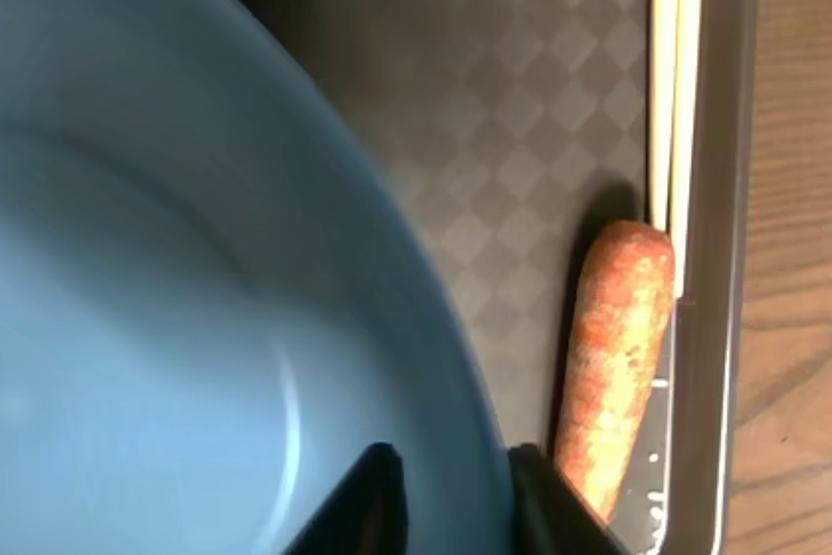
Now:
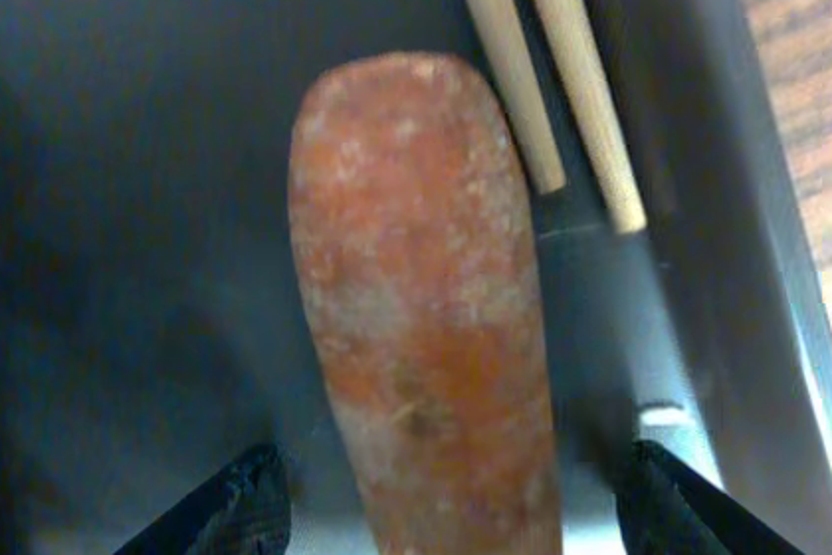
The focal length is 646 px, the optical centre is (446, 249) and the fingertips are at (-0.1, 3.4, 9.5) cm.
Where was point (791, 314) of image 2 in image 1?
[726, 383]
